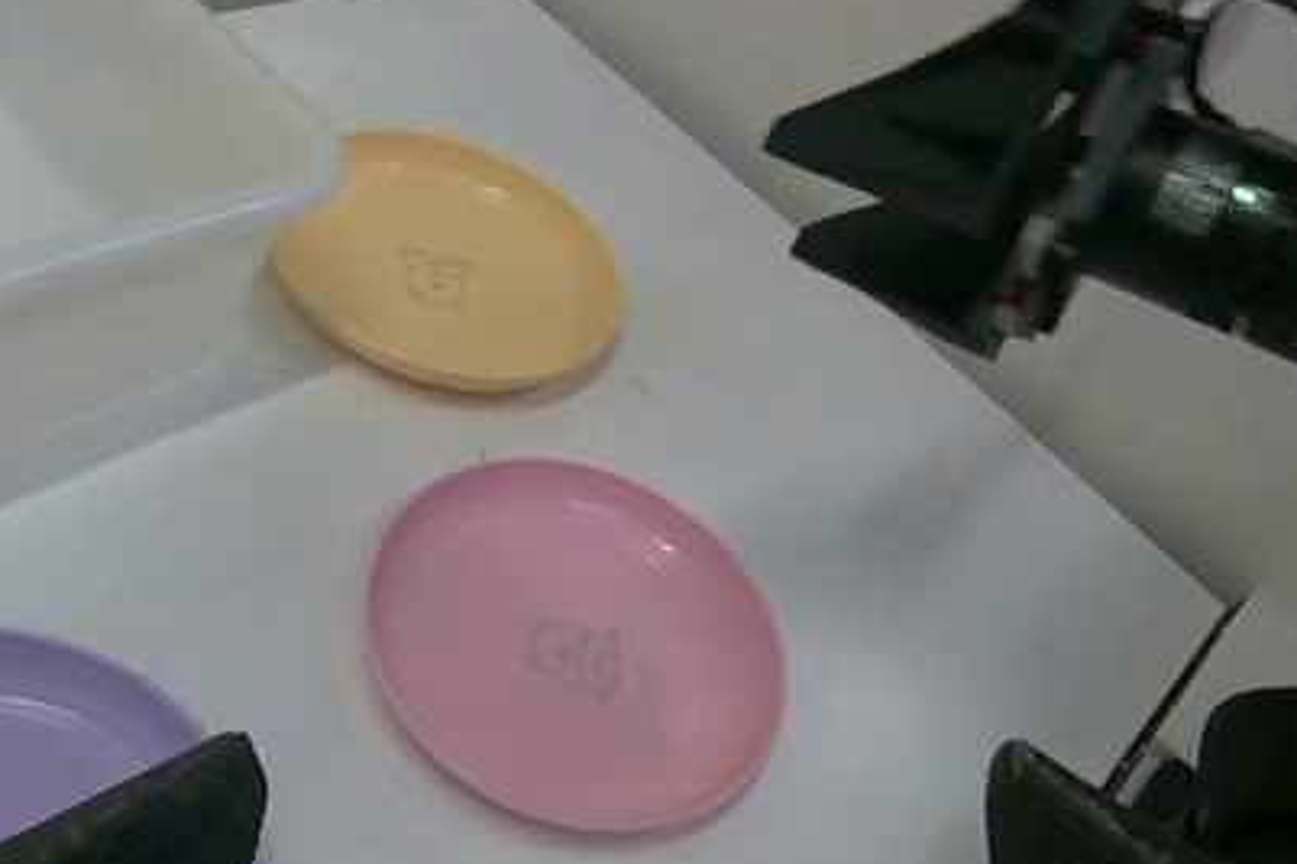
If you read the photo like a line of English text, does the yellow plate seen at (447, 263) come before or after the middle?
before
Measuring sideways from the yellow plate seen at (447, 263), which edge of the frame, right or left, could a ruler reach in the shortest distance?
left
